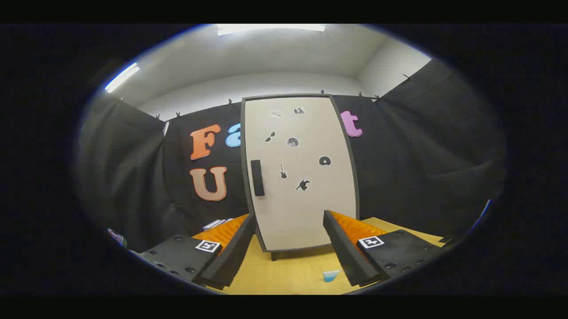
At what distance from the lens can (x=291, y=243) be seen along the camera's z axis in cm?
47.0

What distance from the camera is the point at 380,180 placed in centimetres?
97.6

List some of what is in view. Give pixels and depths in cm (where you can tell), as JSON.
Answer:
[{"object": "small cabinet", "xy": [301, 177], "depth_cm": 49.5}, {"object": "yellow table", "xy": [284, 275]}, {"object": "dark vertical handle", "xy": [257, 177], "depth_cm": 47.0}]

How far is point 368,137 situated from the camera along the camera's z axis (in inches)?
41.00

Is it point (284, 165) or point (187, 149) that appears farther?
point (187, 149)

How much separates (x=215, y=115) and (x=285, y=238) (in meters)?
1.129

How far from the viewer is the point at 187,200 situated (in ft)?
2.876

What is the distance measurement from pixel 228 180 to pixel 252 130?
0.546 metres

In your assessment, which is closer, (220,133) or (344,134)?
(344,134)

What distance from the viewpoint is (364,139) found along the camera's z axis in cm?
103.6

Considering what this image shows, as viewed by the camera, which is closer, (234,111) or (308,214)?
(308,214)

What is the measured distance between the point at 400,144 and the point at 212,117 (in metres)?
1.613

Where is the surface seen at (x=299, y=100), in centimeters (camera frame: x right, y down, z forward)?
(4.8, -31.3, 55.9)

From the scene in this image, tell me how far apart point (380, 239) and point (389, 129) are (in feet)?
4.484

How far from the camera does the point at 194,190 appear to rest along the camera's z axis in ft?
2.940

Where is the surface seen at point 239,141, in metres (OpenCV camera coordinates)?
(-0.335, -0.187, 0.965)

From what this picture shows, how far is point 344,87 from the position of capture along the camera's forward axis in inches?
73.66

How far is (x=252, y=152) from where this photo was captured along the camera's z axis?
0.499m
